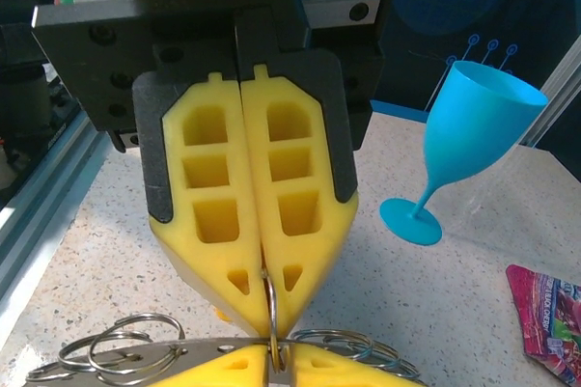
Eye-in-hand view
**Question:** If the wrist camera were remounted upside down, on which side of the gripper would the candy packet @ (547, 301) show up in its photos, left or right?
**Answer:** left

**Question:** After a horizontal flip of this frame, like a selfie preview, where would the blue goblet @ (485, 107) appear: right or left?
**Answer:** left

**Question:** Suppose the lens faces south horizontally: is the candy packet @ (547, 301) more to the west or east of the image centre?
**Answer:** west

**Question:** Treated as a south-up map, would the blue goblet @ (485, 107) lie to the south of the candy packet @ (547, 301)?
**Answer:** yes

